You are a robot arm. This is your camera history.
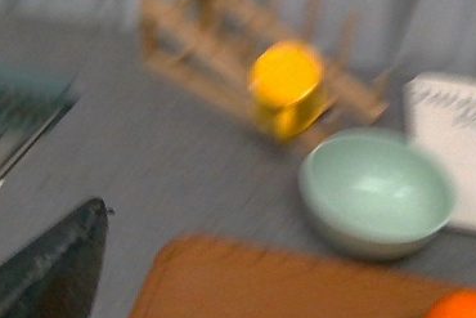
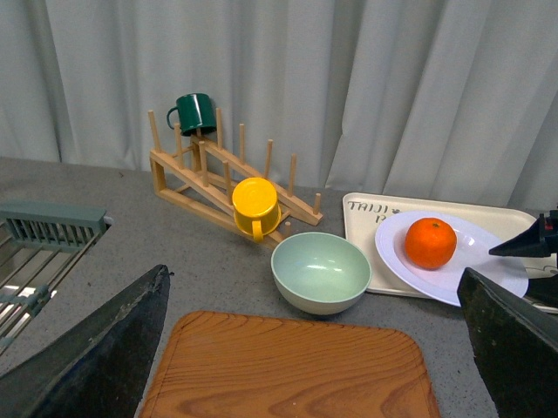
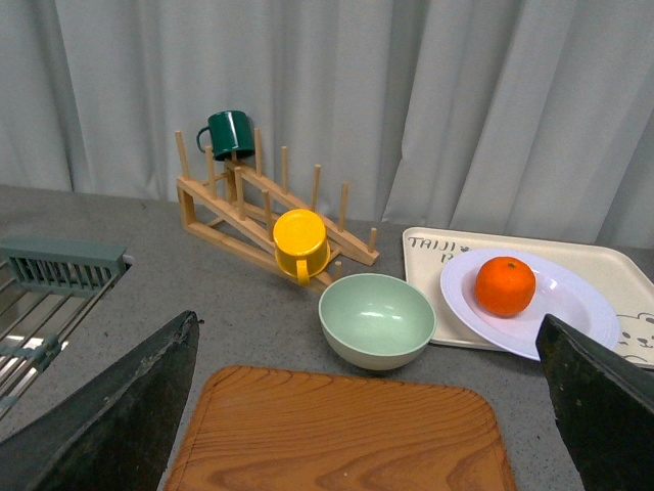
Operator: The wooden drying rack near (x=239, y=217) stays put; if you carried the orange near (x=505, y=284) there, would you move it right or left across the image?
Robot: left
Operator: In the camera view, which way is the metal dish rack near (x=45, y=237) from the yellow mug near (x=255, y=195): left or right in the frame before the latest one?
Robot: left
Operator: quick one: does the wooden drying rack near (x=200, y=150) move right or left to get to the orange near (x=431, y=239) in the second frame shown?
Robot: right
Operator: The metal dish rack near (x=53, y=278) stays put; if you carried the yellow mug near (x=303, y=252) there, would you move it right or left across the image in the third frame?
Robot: left
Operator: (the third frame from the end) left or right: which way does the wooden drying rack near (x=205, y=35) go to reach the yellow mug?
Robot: right
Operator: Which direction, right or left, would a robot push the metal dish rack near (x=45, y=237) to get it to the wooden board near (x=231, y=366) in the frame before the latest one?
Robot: right
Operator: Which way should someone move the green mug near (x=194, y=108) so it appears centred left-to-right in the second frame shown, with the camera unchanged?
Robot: right
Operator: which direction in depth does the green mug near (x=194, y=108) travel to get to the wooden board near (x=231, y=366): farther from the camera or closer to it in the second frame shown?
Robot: closer
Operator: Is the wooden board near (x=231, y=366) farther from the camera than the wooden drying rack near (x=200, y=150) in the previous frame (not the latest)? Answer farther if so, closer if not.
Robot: closer
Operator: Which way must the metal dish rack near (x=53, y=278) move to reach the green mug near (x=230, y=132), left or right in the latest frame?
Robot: right
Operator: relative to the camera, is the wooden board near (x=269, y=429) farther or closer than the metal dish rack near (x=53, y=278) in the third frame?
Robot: closer
